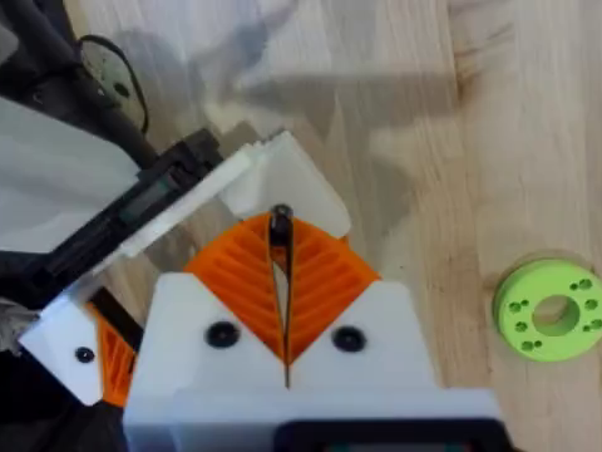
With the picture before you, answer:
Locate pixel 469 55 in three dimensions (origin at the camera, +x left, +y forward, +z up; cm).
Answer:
(-12.9, 35.5, 13.0)

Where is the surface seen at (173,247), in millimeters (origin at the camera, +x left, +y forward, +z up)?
(114, 405, -20)

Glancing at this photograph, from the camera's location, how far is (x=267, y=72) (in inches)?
14.25

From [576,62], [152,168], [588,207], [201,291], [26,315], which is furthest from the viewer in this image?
[26,315]

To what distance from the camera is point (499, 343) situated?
0.42 metres

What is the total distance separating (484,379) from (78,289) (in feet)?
1.19

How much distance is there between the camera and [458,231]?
1.292 ft

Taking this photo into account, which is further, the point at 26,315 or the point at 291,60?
the point at 26,315

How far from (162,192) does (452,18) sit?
0.894 feet

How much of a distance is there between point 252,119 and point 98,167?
8.38 inches

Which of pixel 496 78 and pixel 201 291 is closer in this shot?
pixel 201 291

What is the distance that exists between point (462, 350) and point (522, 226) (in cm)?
12.4

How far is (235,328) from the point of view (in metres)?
0.14

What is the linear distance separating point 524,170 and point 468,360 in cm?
17.7

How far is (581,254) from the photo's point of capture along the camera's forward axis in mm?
397

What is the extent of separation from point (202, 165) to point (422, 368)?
126mm

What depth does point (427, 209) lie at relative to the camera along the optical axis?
38.9cm

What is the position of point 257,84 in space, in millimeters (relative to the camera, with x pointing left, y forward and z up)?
(35, 365, 113)

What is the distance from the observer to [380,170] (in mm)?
381

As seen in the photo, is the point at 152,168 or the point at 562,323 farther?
the point at 562,323

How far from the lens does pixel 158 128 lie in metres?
0.38

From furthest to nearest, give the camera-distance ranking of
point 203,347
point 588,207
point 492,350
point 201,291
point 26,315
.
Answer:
point 26,315 > point 492,350 > point 588,207 > point 201,291 > point 203,347

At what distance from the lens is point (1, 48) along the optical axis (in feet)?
0.34
